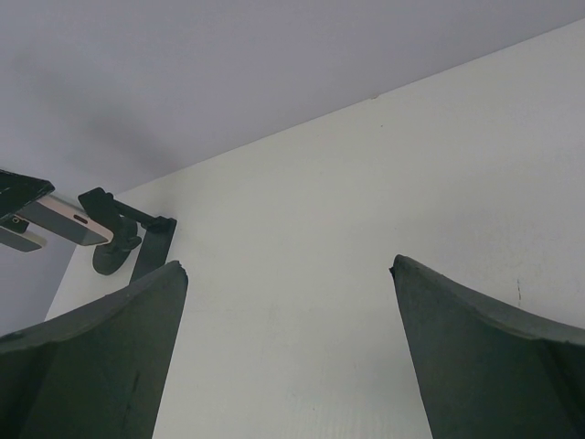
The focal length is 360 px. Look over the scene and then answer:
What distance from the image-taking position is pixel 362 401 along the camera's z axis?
282mm

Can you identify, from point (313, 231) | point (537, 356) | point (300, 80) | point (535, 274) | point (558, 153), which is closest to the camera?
point (537, 356)

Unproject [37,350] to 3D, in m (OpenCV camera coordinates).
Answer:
(-0.046, 0.023, 0.064)

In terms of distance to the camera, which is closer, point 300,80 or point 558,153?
point 558,153

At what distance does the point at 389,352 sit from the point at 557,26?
0.337 meters

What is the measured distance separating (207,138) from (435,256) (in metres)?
0.396

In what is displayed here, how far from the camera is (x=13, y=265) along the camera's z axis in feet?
2.432

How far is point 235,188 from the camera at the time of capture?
20.31 inches

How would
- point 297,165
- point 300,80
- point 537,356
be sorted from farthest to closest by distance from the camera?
point 297,165 > point 300,80 > point 537,356

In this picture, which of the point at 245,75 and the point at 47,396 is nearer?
the point at 47,396

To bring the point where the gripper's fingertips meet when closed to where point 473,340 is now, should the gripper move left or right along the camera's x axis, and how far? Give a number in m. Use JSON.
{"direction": "right", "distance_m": 0.044}

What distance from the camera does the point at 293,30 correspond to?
0.373m

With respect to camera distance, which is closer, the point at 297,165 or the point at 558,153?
the point at 558,153

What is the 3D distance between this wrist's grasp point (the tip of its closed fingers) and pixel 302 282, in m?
0.225

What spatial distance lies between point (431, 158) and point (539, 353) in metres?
0.310

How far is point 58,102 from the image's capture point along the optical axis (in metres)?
0.529

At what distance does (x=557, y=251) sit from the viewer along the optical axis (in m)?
0.250

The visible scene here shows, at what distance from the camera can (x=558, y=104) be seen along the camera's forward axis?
0.298 m

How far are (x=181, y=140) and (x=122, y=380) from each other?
0.527 meters

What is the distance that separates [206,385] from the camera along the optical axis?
38.5 cm

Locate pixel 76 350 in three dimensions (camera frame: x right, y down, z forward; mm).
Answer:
(-45, 26, 74)

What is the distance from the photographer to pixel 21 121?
0.584 meters

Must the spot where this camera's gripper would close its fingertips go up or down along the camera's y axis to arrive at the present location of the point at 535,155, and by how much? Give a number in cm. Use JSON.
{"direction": "up", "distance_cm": 7.5}

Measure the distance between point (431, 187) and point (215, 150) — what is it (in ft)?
1.205

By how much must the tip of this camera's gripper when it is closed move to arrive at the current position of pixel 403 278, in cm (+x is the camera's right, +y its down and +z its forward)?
(4.4, 0.3, -1.2)

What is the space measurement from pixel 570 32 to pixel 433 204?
20.1 cm

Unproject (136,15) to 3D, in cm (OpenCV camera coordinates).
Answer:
(-17.0, -22.7, 38.3)
